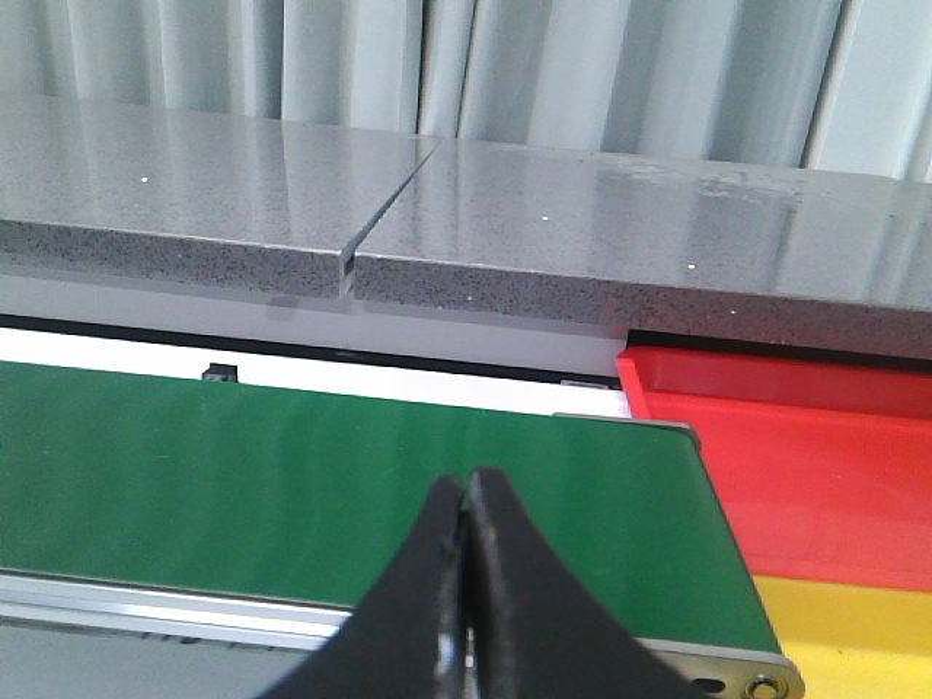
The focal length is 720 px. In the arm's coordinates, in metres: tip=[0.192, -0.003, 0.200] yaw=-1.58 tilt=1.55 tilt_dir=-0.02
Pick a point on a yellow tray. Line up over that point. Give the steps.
Yellow tray: at (859, 634)
Spot straight below the gripper: below the picture
Error right in the picture ≈ 0.193 m
Error up in the picture ≈ 0.168 m
Picture right, in the arm's axes = (cos(yaw), sin(yaw)) = (cos(-1.58), sin(-1.58)) = (-0.009, -1.000)
Picture up, in the arm's axes = (-sin(yaw), cos(yaw)) = (1.000, -0.009)
Move = error right × picture right + error up × picture up = 0.193 × (-0.009, -1.000) + 0.168 × (1.000, -0.009) = (0.166, -0.195) m
Target = tip + move = (0.192, -0.003) + (0.166, -0.195) = (0.358, -0.198) m
Length of the move = √(0.166² + (-0.195)²) = 0.256 m
Lined up before the move (within 0.02 m)? 0.256 ≥ 0.02, so no
